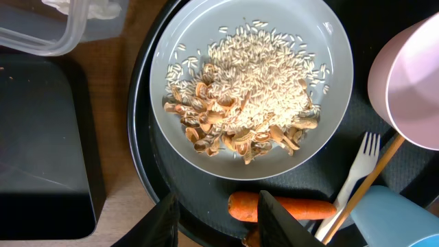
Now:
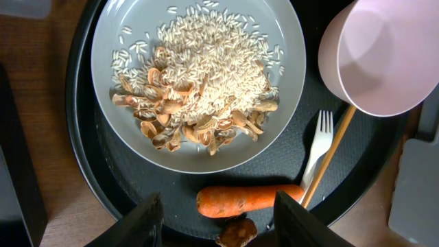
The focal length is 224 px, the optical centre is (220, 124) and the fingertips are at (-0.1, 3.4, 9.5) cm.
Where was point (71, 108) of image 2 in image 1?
[131, 111]
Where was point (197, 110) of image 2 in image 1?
[236, 123]
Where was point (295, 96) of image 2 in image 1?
[337, 117]
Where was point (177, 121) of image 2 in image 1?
[217, 130]
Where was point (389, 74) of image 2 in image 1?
out of view
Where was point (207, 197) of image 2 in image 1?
[238, 202]
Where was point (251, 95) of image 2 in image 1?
[291, 113]
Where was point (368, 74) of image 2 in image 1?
[428, 99]
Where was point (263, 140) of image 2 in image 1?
[298, 155]
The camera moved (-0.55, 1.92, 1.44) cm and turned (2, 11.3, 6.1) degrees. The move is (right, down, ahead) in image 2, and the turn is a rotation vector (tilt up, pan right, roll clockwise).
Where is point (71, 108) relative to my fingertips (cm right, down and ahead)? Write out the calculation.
In image 1: (131, 111)
Lens distortion: small
Without the rotation = (131, 111) rotated by (-2, -11.3, -6.1) degrees = (74, 131)
Disparity in y = 131 − 108 = 23 px
Pixels from centre = 131 − 124 = 7 px
Depth = (focal length × move down − pixels from centre × move ahead) ÷ disparity = (224 × 1.92 − 7 × 1.44) ÷ 23 = (430.08 − 10.08) ÷ 23 = 420 ÷ 23 = 18.3 cm
Right of the camera = (x − centre x) × depth ÷ focal length = (71 − 220) × 18.3 ÷ 224 = -12.2 cm
Down from the camera = (y − centre y) × depth ÷ focal length = (108 − 124) × 18.3 ÷ 224 = -1.3 cm
Offset = (right, down, depth) − fingertips = (-12.2, -1.3, 18.3) − (-0.1, 3.4, 9.5) = (-12.1, -4.7, 8.8) cm
If I closed now, would that point be between the fingertips? no
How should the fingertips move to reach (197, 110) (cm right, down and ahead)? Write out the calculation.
In image 1: (236, 123)
Lens distortion: small
Without the rotation = (236, 123) rotated by (-2, -11.3, -6.1) degrees = (192, 132)
Disparity in y = 132 − 110 = 22 px
Pixels from centre = 132 − 124 = 8 px
Depth = (focal length × move down − pixels from centre × move ahead) ÷ disparity = (224 × 1.92 − 8 × 1.44) ÷ 22 = (430.08 − 11.52) ÷ 22 = 418.56 ÷ 22 = 19.0 cm
Right of the camera = (x − centre x) × depth ÷ focal length = (197 − 220) × 19.0 ÷ 224 = -2.0 cm
Down from the camera = (y − centre y) × depth ÷ focal length = (110 − 124) × 19.0 ÷ 224 = -1.2 cm
Offset = (right, down, depth) − fingertips = (-2.0, -1.2, 19.0) − (-0.1, 3.4, 9.5) = (-1.9, -4.6, 9.5) cm
If I closed now, would that point be between the fingertips? no
